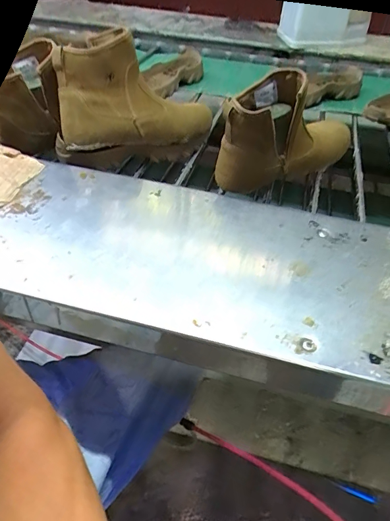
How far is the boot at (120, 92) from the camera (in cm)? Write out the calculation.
Endpoints: (59, 114), (212, 114)
Physical size: about 23.3 cm
Size in the image = 212 - 59 = 153 px
Focal length: about 410 px
Depth = focal length * physical size / size in the image = 410 * 23.3 / 153 = 62.4 cm
